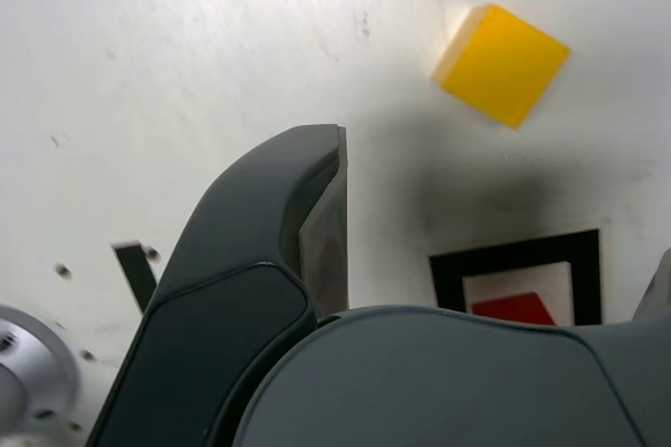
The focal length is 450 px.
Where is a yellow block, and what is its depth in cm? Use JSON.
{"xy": [501, 61], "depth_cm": 20.1}
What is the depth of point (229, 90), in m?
0.244
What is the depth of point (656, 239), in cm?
25.4
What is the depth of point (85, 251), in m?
0.286
